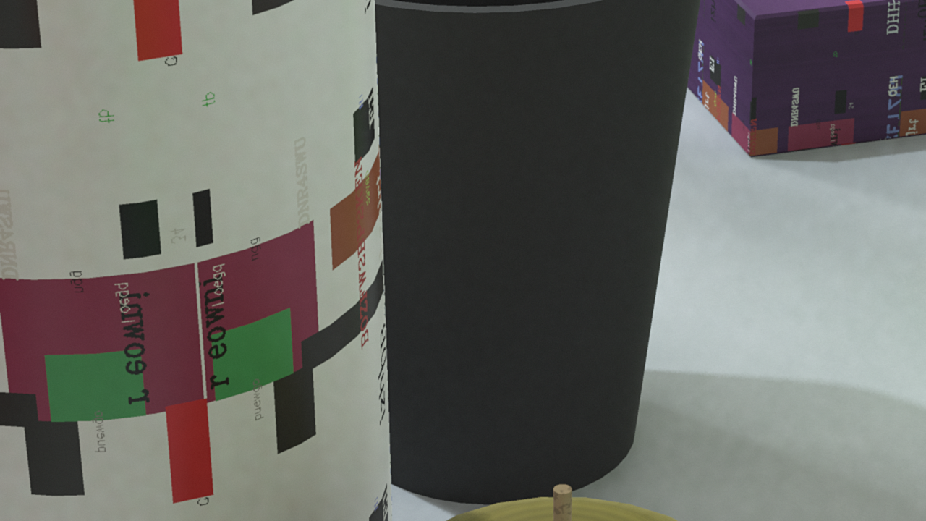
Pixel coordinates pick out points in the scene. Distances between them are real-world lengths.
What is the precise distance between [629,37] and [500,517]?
0.12 metres

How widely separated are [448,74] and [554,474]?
0.305 feet

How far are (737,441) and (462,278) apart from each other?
0.268 feet

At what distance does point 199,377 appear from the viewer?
14.57 inches

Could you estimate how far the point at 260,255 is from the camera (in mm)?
368

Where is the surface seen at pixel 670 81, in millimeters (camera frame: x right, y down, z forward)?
(38, -33, 478)

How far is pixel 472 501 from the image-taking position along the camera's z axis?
50.8 centimetres

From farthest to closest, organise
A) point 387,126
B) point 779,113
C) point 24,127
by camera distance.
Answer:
point 779,113, point 387,126, point 24,127

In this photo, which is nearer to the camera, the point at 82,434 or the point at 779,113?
the point at 82,434

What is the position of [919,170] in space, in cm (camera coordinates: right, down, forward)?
(11.4, -2.2, 64.4)

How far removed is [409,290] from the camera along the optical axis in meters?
0.48

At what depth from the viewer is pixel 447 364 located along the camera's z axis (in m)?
0.49

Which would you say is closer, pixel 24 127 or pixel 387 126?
pixel 24 127

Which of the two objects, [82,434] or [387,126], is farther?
[387,126]

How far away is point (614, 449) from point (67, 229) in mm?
187

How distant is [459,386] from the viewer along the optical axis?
49.3 centimetres

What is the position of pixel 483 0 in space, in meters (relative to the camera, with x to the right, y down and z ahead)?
(0.004, -0.053, 0.530)

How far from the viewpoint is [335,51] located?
36.9 cm

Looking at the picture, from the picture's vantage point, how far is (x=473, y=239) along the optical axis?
0.47m

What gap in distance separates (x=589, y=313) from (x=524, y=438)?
0.03m

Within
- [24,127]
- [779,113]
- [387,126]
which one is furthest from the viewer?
[779,113]

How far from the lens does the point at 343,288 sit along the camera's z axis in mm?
385

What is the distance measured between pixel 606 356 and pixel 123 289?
158mm
